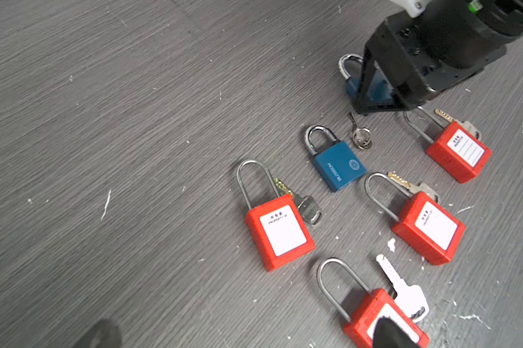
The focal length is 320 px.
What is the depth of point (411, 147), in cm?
33.3
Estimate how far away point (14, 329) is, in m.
0.21
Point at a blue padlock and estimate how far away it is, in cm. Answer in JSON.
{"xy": [337, 163], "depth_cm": 29.4}
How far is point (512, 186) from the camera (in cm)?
33.1
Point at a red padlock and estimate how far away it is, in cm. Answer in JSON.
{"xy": [379, 307], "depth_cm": 23.8}
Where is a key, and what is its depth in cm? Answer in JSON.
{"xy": [411, 301], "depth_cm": 26.1}
